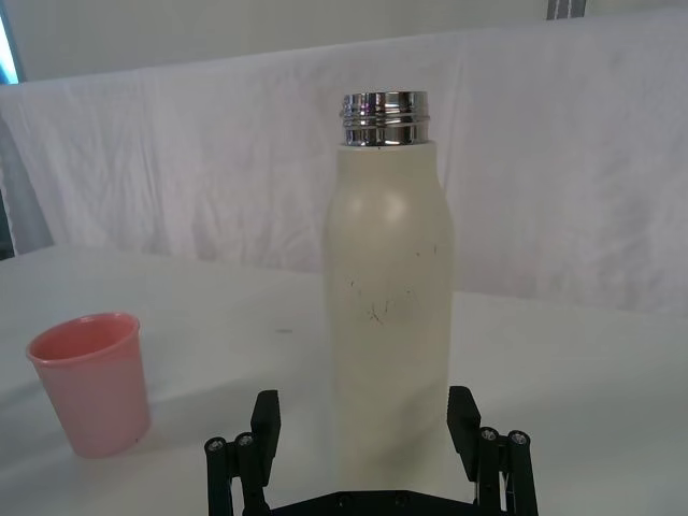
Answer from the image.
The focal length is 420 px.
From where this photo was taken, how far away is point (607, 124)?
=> about 462 millimetres
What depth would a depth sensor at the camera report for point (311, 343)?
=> about 427 millimetres
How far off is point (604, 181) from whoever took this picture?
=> about 480 millimetres
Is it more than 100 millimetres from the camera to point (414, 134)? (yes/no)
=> yes
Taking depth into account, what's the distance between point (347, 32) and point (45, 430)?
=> about 737 millimetres
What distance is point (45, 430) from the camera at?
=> about 318 millimetres
